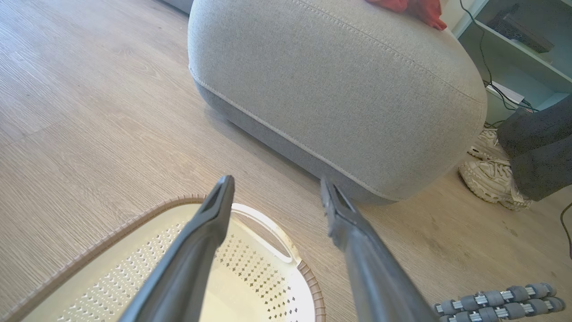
Prompt: Give me the depth of the spot at pixel 409,88. Give it in inches. No need to be exact. Leave out the unit.
Response: 12

Prompt: Tell me the distance from the camera to the grey seat at pixel 335,90. Give it in inches. No need to be exact. Leave out the unit.
Response: 14

Prompt: please estimate depth for the spot at pixel 308,135
Give it in inches. No need to be exact. Leave out the unit.
Response: 17

Prompt: Estimate the depth separation of the spot at pixel 117,174 relative to the spot at pixel 209,220. Give it in inches. No need to be exact. Leave out the unit.
Response: 13

Prompt: What's the distance from my viewpoint to the spot at pixel 38,167? Give it in inches. No need to be exact. Leave out the unit.
Response: 14

Prompt: the depth at the spot at pixel 396,94? Give it in inches. No need to be exact. Leave out the unit.
Response: 13

